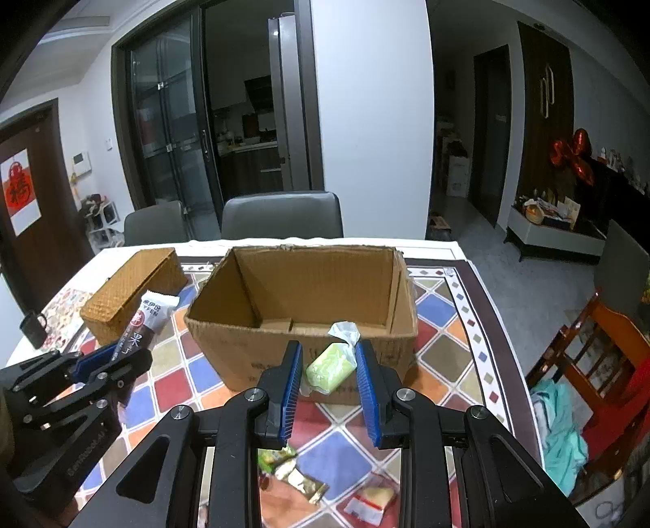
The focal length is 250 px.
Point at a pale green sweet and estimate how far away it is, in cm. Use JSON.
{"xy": [328, 371], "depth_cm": 12.0}
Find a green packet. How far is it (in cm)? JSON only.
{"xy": [269, 459], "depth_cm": 22.5}
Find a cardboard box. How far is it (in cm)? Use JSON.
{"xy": [263, 297], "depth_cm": 38.3}
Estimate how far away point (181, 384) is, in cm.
32.0
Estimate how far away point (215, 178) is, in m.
1.423
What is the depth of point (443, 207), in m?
2.725
